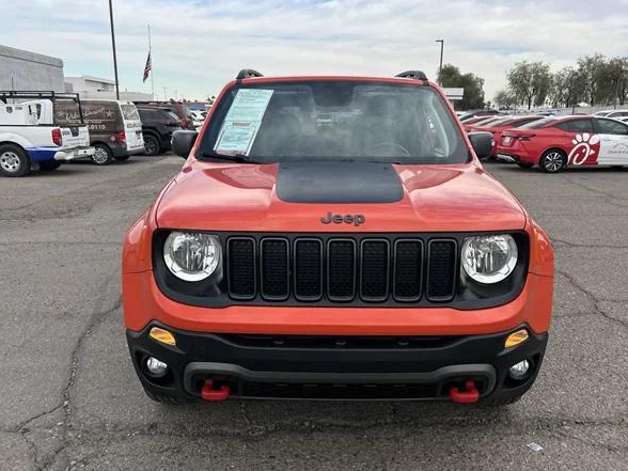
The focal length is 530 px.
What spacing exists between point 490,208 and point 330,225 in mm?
738

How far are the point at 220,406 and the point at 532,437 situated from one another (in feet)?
5.60

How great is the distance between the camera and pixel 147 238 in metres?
2.33

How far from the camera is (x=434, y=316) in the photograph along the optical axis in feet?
7.22

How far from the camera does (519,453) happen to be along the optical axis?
8.54ft

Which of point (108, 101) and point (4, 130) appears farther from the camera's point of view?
point (108, 101)

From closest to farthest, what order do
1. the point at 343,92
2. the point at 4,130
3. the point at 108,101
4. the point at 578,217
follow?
the point at 343,92 → the point at 578,217 → the point at 4,130 → the point at 108,101

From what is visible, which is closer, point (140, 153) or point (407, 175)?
point (407, 175)

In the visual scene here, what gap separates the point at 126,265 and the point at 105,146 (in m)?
15.0

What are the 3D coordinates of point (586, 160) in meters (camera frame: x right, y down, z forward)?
(7.57, -2.08, 14.49)

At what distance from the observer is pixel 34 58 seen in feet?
134

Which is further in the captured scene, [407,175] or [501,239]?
[407,175]

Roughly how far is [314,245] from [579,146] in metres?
14.3

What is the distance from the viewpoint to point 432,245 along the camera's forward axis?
7.35ft

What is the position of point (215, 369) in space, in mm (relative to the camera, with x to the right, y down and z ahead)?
(-416, 563, 2219)

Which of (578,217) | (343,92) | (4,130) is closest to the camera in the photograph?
(343,92)

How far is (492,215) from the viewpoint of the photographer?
2.30 m

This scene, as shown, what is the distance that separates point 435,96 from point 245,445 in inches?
107

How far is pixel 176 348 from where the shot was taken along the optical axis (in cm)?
226

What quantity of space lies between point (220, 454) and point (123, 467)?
0.46m

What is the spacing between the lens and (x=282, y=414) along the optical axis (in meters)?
2.94

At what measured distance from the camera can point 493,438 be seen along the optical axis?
8.93 ft

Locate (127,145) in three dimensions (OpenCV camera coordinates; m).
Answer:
(-5.63, -2.71, 16.03)
